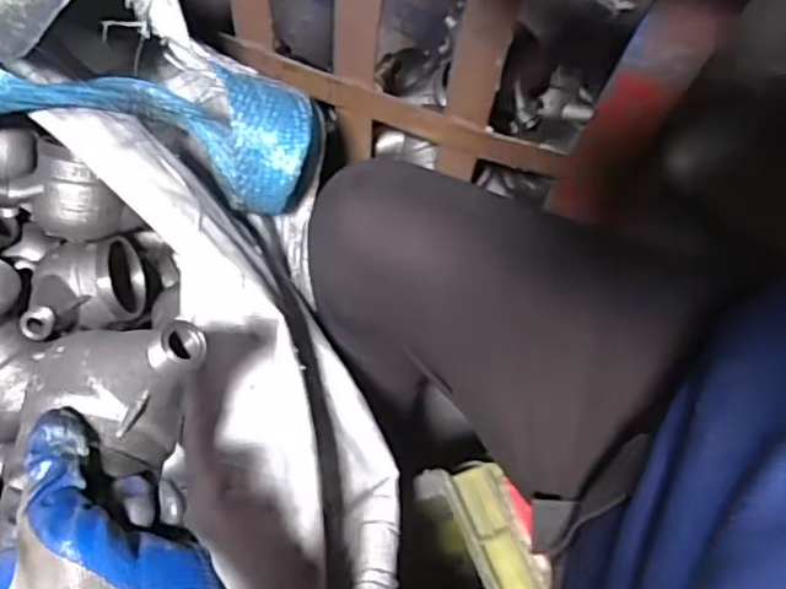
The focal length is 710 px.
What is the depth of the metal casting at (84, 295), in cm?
63.2
